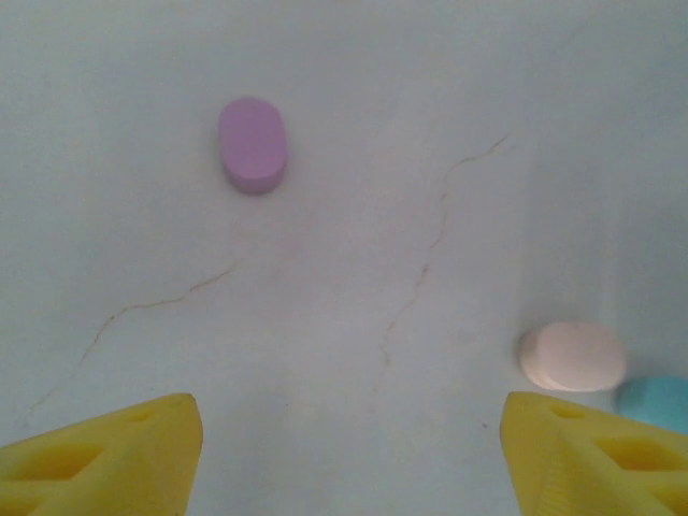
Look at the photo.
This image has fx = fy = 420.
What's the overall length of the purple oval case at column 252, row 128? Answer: 6.2 centimeters
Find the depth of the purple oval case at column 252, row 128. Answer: 25.9 centimeters
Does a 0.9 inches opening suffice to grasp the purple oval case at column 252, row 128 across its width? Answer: no
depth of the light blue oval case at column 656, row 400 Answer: 24.8 centimeters
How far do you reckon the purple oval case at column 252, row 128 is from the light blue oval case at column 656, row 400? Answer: 29.2 centimeters
